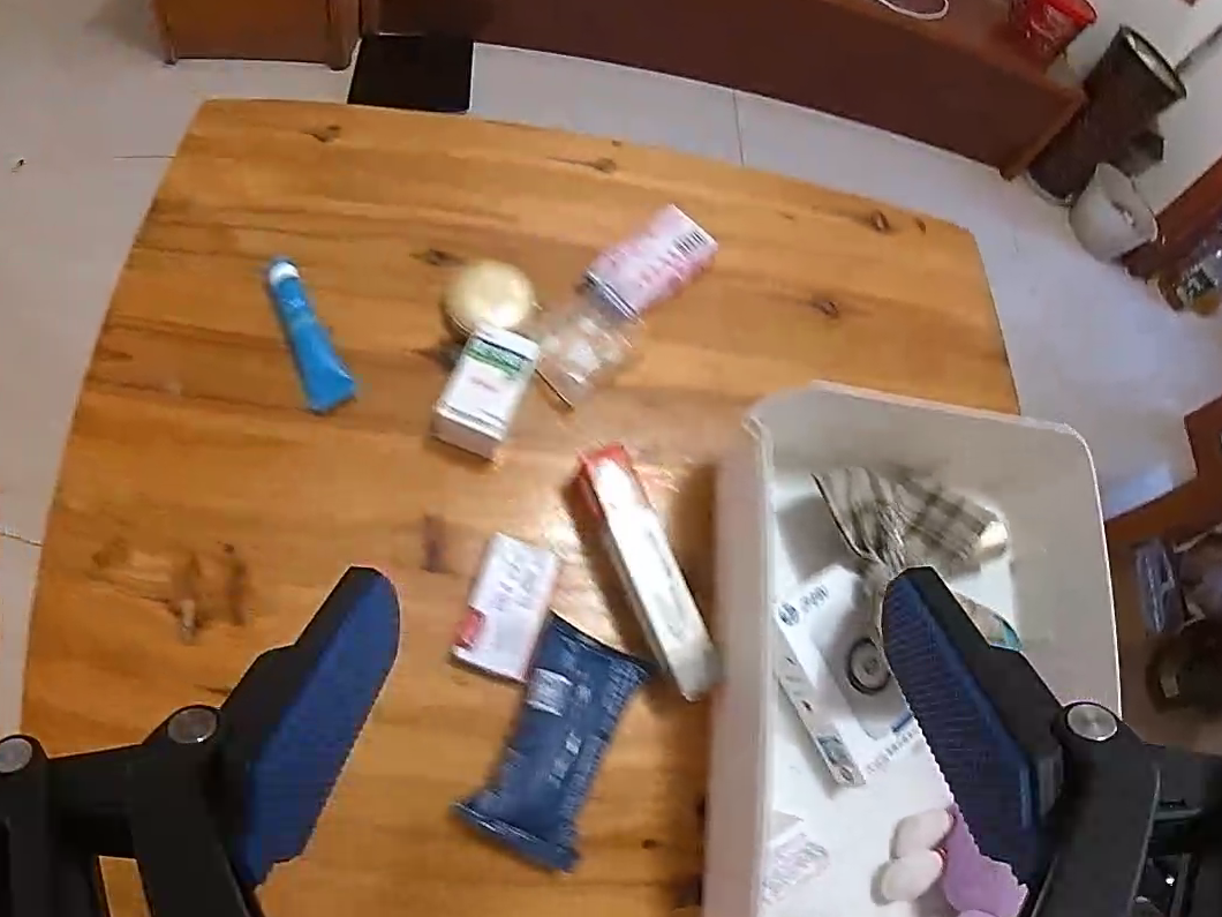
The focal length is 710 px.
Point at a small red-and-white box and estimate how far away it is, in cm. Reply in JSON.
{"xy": [511, 604], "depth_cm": 34.0}
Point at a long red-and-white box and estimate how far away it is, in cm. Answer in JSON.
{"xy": [643, 576], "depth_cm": 34.5}
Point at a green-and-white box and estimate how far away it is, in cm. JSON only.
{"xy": [488, 393], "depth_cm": 36.4}
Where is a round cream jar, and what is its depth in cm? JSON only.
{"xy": [490, 293], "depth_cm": 41.0}
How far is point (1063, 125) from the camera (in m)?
1.576
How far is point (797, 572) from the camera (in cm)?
39.9
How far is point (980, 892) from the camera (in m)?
0.281
